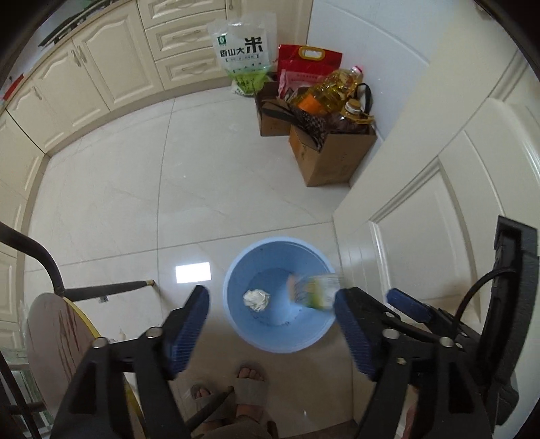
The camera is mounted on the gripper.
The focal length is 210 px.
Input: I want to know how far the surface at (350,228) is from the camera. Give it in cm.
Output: about 73.4 cm
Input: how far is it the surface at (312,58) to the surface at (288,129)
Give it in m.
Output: about 0.349 m
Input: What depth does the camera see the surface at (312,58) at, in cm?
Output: about 57.8 cm
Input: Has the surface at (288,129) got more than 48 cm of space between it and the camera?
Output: yep
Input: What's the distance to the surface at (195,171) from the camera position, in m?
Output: about 0.827 m
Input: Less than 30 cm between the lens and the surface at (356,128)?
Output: nope
